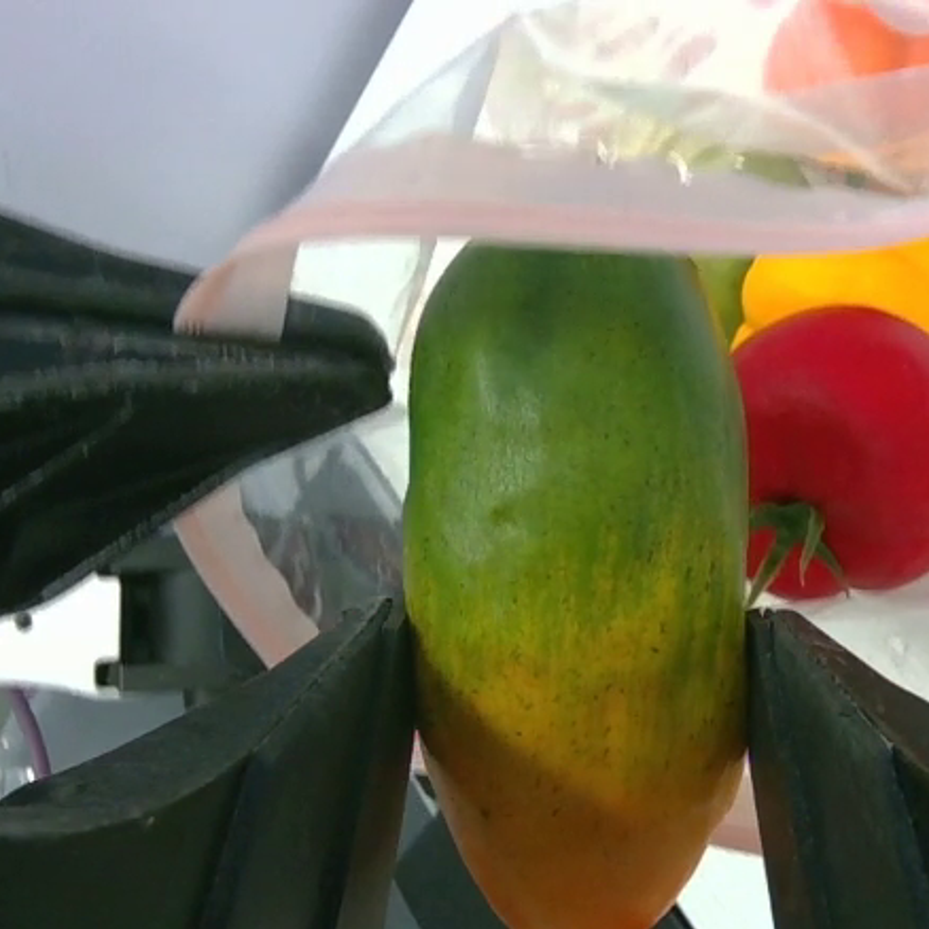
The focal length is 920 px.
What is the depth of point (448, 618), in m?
0.128
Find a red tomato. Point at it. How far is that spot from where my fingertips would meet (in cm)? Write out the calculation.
Where the fingertips would meet: at (581, 620), depth ≈ 14.9 cm
Red tomato: at (840, 370), depth ≈ 22.0 cm
Forward = object depth - fingertip depth = 22.0 - 14.9 = 7.1 cm
Right of the fingertips ≈ 6.1 cm
Down from the fingertips ≈ -5.1 cm
Distance = √(forward² + right² + down²) = √(7.1² + 6.1² + (-5.1)²) = 10.7 cm
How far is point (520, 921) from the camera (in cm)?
14.1
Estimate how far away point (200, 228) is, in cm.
59.8
